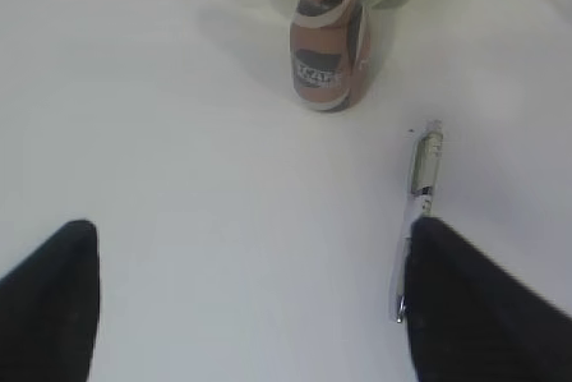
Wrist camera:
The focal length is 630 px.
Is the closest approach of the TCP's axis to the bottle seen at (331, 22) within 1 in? no
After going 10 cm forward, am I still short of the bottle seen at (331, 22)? yes
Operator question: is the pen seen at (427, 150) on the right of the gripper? yes
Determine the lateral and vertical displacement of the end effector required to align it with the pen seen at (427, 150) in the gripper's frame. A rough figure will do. Shift 0.13 m right and 0.13 m down.
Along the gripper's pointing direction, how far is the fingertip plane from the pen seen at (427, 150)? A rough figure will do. About 0.31 m along the axis.
